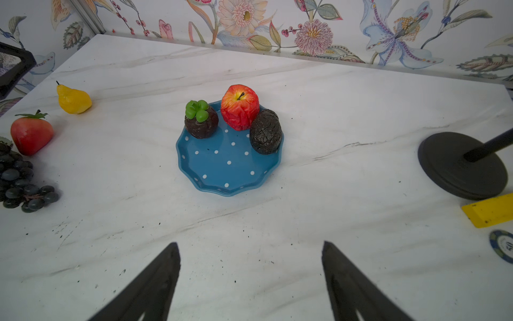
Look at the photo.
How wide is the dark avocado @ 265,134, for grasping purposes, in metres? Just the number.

0.053

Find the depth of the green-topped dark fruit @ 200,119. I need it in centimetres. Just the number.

30.9

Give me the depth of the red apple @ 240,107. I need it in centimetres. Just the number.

30.3

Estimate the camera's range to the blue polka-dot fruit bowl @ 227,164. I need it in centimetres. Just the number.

32.4

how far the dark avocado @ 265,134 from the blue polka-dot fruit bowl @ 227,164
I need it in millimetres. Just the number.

88

